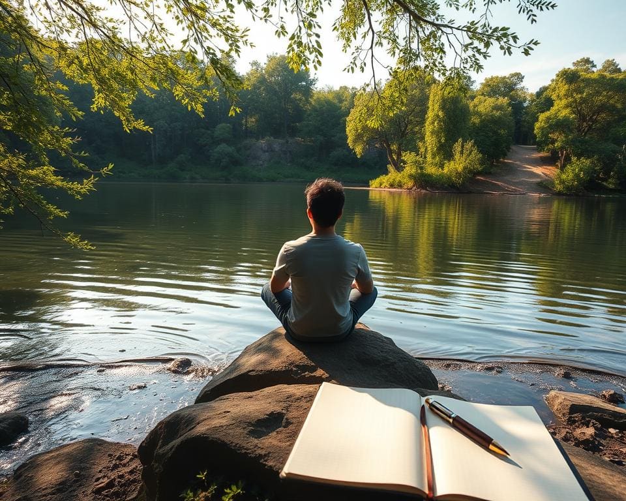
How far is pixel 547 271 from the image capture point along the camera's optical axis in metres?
11.8

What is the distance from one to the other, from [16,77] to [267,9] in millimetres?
2981

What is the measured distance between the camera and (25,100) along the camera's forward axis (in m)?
5.85

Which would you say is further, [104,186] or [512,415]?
[104,186]

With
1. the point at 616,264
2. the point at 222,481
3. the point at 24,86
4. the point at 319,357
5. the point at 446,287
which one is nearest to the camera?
the point at 222,481

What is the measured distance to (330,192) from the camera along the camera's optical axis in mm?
3562

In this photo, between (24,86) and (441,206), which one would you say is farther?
(441,206)

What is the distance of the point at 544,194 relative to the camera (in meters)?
44.4

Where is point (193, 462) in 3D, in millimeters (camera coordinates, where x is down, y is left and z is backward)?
(1126, 637, -2559)

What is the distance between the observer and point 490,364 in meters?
5.75

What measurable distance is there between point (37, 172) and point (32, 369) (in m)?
2.51

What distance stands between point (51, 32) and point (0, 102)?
4.01 feet

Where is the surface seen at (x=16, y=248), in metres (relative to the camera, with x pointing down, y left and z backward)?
(-0.04, 8.12, -13.17)

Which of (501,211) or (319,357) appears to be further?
(501,211)

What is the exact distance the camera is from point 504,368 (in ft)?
18.6

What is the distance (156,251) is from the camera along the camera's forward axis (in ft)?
43.9

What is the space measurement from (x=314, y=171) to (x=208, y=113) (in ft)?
63.7

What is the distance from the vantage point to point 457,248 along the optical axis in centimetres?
1470

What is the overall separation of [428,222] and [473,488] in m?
19.9

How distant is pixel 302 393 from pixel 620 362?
16.3 feet

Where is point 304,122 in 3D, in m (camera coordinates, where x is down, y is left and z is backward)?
(-19.48, 1.34, -73.06)

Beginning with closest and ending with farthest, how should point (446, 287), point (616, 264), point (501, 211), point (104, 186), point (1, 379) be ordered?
point (1, 379) < point (446, 287) < point (616, 264) < point (501, 211) < point (104, 186)

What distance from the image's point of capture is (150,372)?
542 centimetres
